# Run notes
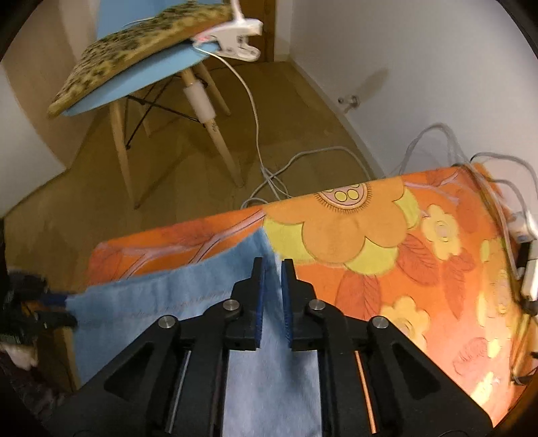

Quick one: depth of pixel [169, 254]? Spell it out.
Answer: sixteen centimetres
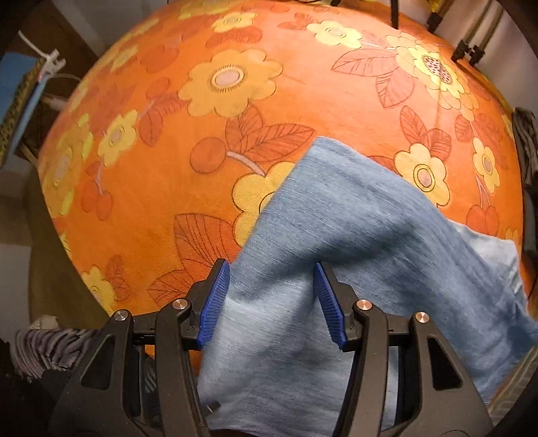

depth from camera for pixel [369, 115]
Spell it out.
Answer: sixteen centimetres
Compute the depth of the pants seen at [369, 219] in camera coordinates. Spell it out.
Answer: eleven centimetres
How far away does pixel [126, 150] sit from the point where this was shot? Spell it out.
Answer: seventeen centimetres
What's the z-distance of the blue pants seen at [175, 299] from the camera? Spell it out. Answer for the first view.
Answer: fourteen centimetres
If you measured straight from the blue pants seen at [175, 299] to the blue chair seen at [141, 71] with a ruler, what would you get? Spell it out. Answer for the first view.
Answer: thirty-four centimetres
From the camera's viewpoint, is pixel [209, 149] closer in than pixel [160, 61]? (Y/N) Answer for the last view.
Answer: Y
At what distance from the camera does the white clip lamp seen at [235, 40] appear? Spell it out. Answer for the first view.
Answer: twenty-four centimetres
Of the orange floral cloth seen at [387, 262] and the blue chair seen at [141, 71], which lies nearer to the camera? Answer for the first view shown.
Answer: the orange floral cloth
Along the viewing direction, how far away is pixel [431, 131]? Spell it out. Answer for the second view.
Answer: fifteen centimetres
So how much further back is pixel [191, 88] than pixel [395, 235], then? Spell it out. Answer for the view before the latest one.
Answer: twenty centimetres
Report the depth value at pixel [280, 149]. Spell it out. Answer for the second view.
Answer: sixteen centimetres
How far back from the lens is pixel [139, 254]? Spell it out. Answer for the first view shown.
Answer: sixteen centimetres
